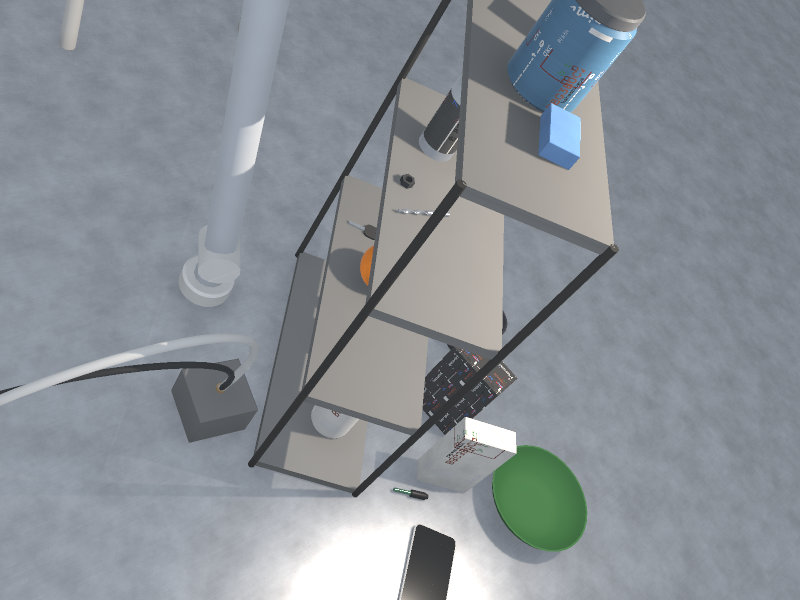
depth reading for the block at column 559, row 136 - 2.7 feet
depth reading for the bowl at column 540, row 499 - 4.6 feet
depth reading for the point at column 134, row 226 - 4.5 feet
